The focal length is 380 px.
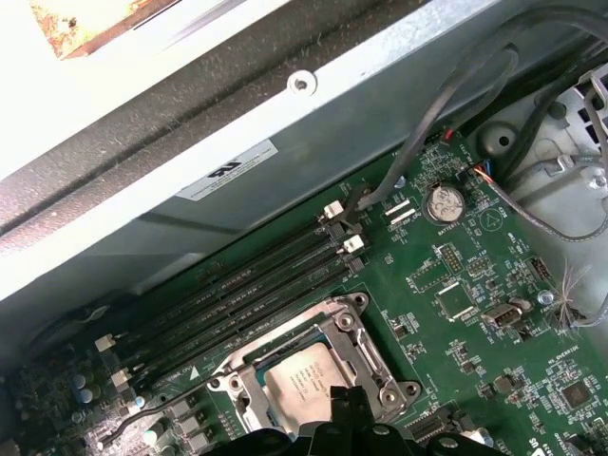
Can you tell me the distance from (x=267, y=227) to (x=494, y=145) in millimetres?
142

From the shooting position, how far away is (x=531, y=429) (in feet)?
0.649

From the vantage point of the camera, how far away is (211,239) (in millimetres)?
182

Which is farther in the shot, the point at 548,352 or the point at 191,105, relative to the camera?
the point at 548,352

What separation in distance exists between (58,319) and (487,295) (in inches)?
8.67

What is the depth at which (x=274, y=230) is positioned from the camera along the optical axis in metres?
0.212

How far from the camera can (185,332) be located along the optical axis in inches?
8.40

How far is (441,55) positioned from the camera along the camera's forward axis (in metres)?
0.112

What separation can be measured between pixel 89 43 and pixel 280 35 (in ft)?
0.781

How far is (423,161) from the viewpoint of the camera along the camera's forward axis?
209 millimetres

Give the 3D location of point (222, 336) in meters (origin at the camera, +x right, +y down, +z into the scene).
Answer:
(-0.046, 0.059, 0.211)

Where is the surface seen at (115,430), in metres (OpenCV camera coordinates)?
(-0.109, 0.115, 0.215)

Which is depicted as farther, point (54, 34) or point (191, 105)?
point (54, 34)

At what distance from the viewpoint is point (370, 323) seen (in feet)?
0.679

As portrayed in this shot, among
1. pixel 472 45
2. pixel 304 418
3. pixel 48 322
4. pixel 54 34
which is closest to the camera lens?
pixel 472 45

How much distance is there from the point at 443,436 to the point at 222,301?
14.0 cm

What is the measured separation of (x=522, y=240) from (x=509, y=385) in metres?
0.078

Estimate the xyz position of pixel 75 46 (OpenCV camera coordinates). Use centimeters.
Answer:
(-14.8, -12.0, 24.0)

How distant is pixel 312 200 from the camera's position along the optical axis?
0.693 ft

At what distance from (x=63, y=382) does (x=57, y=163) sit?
0.684ft

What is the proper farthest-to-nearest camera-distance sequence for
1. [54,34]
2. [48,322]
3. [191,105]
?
[54,34] → [48,322] → [191,105]

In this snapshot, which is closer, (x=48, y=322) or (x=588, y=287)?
(x=48, y=322)

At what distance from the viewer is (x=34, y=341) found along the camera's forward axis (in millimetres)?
183
